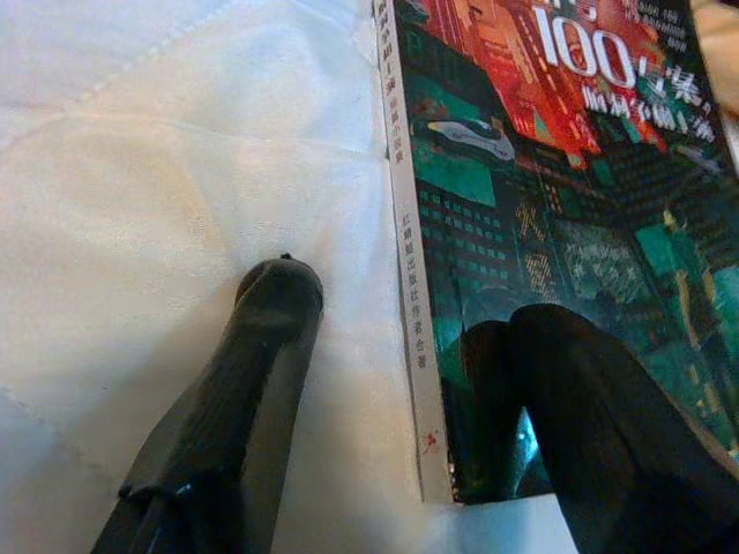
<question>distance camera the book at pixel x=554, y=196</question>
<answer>13.1 centimetres from the camera.</answer>
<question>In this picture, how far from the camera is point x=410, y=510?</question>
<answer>Roughly 9.4 centimetres.</answer>
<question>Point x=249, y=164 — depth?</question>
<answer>Close to 10.8 centimetres.</answer>
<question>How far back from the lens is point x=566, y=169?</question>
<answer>Point x=566, y=169 sits about 13.7 centimetres away.</answer>
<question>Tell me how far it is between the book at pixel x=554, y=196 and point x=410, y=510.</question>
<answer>I'd say 8.9 centimetres.</answer>
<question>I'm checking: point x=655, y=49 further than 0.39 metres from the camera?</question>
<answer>no</answer>
